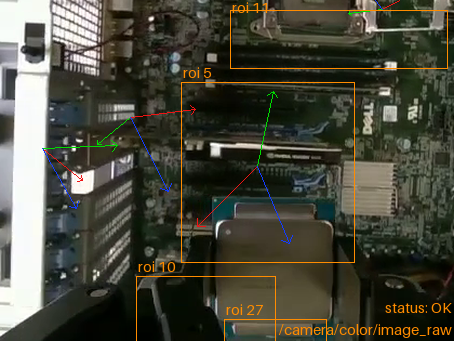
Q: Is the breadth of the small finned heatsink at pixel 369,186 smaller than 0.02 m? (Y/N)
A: N
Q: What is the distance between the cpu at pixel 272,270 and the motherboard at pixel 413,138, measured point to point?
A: It comes to 0.248 m.
